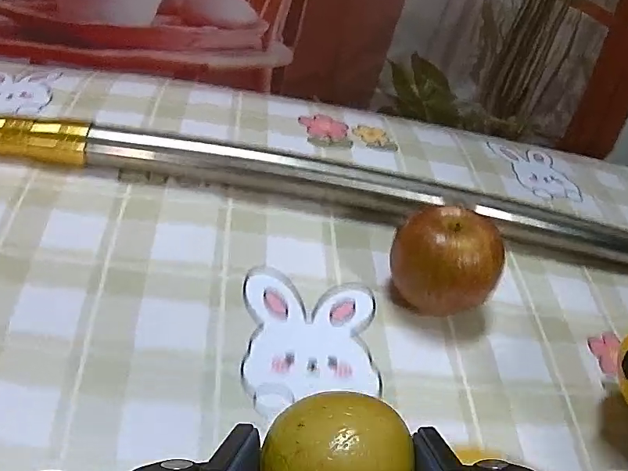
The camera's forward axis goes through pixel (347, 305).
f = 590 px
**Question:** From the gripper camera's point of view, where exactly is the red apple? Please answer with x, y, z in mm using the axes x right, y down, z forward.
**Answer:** (58, -24, 301)

